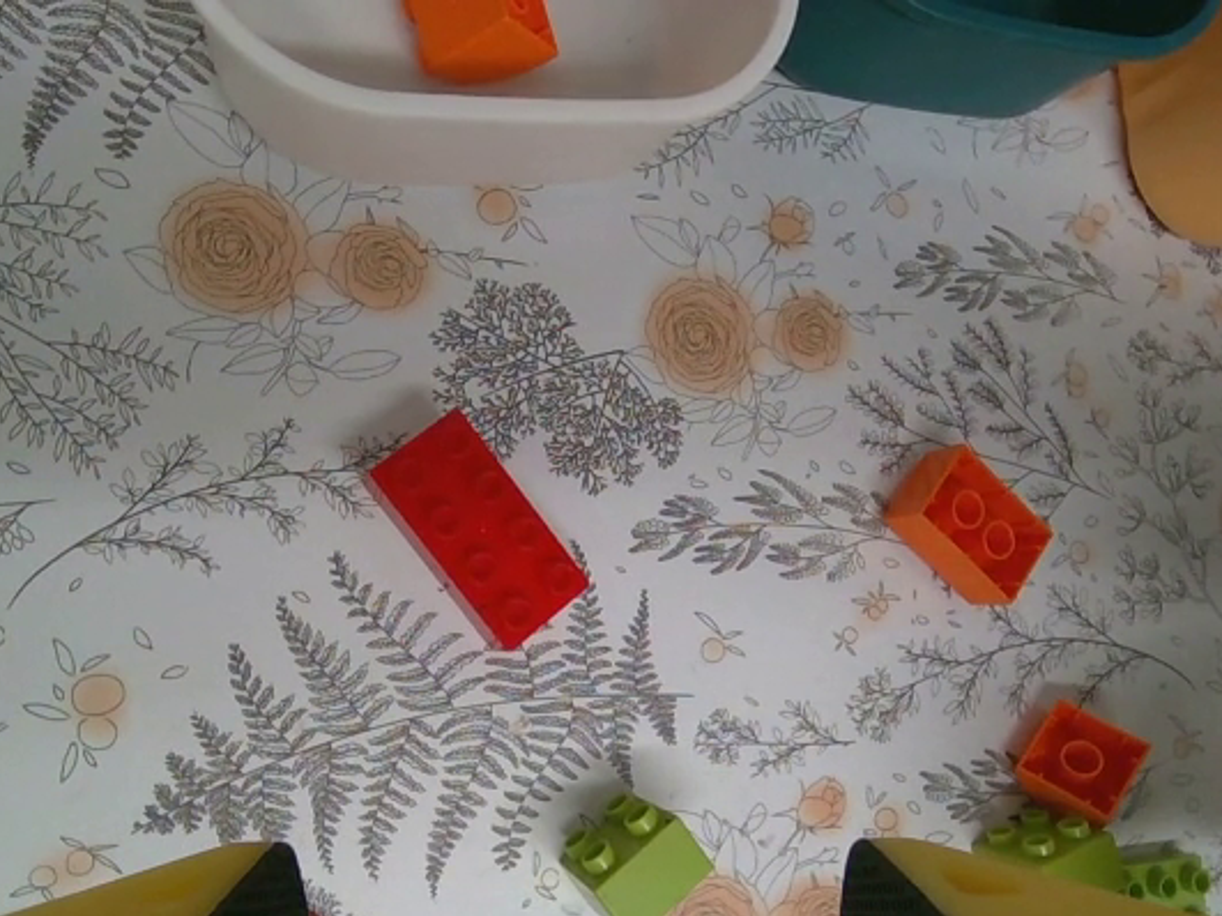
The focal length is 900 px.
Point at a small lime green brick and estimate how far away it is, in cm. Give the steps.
Pixel: (636, 861)
Endpoints: (595, 896), (679, 820)
Apparent size = sqrt((679 - 595)^2 + (896 - 820)^2) = 113 px
Actual size ≈ 3.1 cm
Distance from the camera = focal length * actual size / apparent size = 900 * 3.1 / 113 = 24.7 cm
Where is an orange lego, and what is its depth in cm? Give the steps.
Pixel: (953, 512)
Endpoints: (913, 470), (1023, 580)
Apparent size = sqrt((1023 - 913)^2 + (580 - 470)^2) = 156 px
Actual size ≈ 5.2 cm
Distance from the camera = focal length * actual size / apparent size = 900 * 5.2 / 156 = 30.0 cm
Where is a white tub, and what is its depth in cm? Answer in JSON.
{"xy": [300, 70], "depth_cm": 19.8}
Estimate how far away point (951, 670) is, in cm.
31.8
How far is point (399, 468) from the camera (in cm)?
24.2
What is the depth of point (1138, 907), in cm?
7.1
